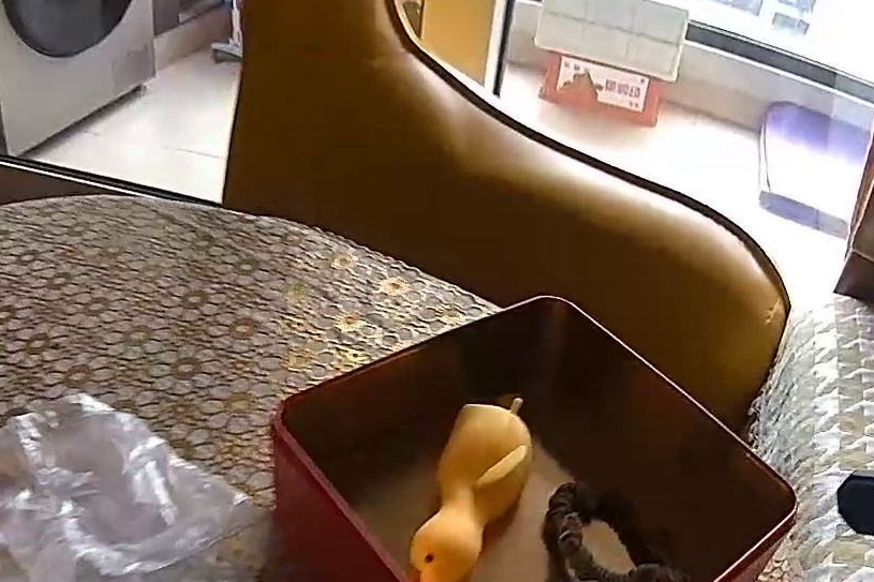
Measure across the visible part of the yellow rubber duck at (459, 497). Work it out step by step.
Physical size ≈ 3.5 cm
Endpoints: (436, 487), (504, 516)
Size in pixels = sqrt((504 - 436)^2 + (516 - 487)^2) = 74 px
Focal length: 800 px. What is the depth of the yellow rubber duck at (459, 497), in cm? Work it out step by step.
Depth = focal length * physical size / size in pixels = 800 * 3.5 / 74 = 37.8 cm
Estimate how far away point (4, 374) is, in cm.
43.9
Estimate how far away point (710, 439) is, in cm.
36.8
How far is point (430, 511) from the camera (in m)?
0.393
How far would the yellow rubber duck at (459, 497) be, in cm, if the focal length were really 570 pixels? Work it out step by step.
Depth = focal length * physical size / size in pixels = 570 * 3.5 / 74 = 27.0 cm
